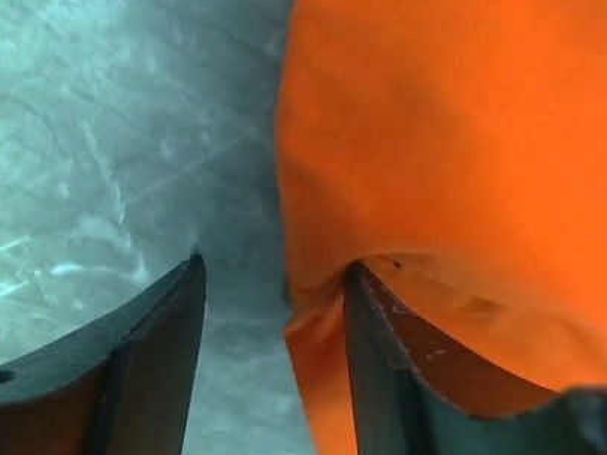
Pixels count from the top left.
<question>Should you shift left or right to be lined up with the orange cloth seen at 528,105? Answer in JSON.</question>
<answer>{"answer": "right"}</answer>
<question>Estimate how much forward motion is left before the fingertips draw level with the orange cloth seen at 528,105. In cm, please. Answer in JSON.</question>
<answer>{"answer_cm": 1.9}</answer>
